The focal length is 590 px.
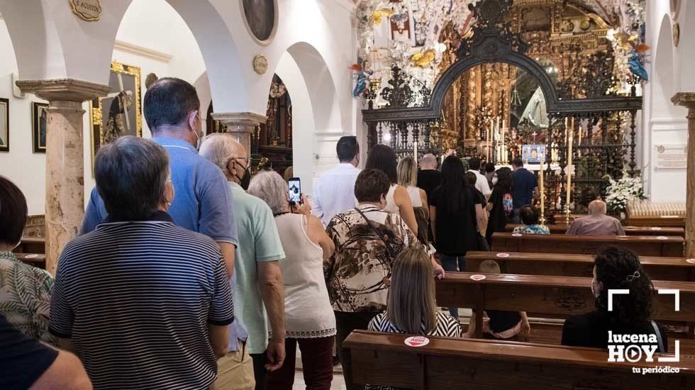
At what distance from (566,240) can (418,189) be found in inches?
85.0

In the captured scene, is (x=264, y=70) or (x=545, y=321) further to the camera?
(x=264, y=70)

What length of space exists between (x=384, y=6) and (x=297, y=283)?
32.6 ft

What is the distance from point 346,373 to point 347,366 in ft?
0.25

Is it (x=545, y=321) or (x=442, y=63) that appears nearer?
(x=545, y=321)

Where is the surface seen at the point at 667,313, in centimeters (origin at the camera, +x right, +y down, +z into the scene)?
(227, 84, 416)

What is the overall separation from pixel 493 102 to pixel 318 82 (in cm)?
799

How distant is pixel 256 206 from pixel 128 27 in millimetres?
9133

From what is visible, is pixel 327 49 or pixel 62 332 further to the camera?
pixel 327 49

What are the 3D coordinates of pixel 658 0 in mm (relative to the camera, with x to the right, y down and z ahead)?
(5064, -3170, 9555)

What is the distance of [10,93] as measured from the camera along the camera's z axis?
856 centimetres

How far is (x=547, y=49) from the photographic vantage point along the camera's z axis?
57.4ft

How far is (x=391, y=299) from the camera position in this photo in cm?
278

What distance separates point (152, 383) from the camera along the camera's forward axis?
171 centimetres

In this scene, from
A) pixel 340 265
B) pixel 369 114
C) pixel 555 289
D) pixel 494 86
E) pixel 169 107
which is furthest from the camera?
pixel 494 86

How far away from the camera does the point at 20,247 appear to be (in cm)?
693

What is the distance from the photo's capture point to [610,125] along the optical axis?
13.6 m

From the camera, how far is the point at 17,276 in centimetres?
185

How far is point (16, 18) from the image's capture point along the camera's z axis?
5.28 meters

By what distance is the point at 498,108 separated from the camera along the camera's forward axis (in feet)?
57.8

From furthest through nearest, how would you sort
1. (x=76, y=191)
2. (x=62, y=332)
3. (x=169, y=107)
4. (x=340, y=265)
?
(x=76, y=191), (x=340, y=265), (x=169, y=107), (x=62, y=332)

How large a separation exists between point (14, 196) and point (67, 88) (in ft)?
12.7

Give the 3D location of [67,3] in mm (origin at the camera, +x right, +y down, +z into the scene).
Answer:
(-2562, -1752, 5359)
